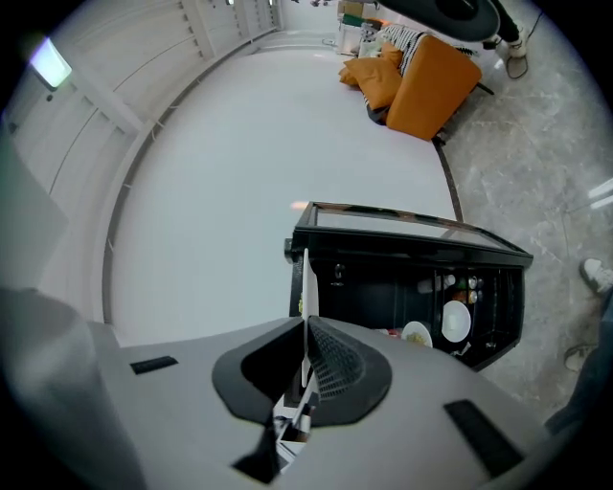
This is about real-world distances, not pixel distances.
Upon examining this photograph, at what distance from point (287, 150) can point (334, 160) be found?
10.86 inches

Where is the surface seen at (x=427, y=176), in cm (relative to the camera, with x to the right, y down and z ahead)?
(77.7, -45.1, 72.2)

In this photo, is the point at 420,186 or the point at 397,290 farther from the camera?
the point at 420,186

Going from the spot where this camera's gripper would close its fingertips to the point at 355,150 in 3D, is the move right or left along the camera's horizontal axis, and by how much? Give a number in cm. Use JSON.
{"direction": "right", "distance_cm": 29.5}

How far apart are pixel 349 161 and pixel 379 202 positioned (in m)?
0.29

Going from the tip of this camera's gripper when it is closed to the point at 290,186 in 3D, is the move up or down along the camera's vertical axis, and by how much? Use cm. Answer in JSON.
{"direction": "up", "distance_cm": 36.0}

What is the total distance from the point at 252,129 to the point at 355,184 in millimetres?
779

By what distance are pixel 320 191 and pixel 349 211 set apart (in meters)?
0.20

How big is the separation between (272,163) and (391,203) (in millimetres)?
681

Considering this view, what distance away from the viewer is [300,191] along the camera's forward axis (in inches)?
27.40

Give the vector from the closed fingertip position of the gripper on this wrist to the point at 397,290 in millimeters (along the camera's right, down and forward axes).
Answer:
(392, 138, 442)

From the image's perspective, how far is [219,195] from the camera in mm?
699

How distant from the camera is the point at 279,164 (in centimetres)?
72.8

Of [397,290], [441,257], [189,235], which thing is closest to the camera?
[441,257]

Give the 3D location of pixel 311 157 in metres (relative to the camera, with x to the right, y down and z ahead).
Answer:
(0.025, -0.497, 0.734)

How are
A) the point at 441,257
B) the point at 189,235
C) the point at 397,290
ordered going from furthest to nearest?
the point at 189,235, the point at 397,290, the point at 441,257

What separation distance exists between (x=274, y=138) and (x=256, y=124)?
0.728ft

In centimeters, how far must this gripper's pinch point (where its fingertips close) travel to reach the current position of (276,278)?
54.5

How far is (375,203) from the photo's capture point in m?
0.68

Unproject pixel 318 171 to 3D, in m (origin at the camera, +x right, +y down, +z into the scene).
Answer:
(0.059, -0.396, 0.716)

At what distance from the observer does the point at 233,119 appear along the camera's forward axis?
812mm

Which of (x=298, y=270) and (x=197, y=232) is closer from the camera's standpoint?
(x=298, y=270)

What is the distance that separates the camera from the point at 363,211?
58.1cm

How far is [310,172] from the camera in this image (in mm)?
716

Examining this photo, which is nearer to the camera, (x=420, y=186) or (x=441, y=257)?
(x=441, y=257)

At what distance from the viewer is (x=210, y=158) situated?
29.40 inches

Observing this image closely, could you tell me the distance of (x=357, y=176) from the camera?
28.00 inches
